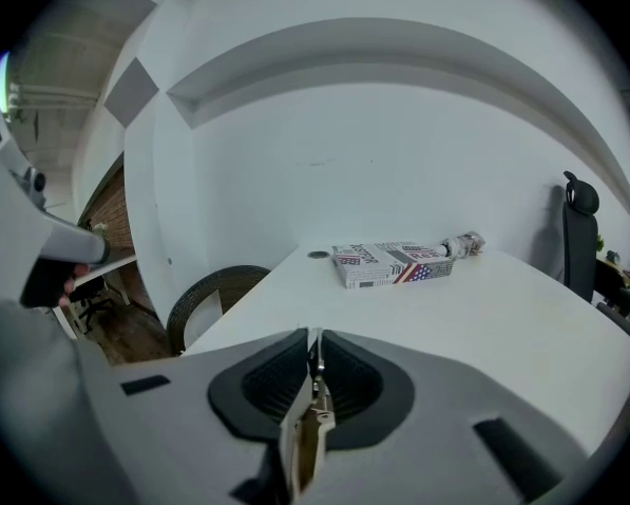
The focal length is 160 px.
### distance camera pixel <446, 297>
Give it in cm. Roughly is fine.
roughly 24 cm

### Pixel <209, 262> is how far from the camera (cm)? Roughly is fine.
roughly 70 cm

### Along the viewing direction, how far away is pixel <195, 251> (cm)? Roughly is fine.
roughly 64 cm

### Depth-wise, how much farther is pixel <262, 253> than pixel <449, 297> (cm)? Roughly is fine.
roughly 39 cm

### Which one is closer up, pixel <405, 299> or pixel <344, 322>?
pixel <344, 322>

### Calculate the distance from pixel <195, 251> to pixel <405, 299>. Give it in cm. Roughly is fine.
roughly 82 cm

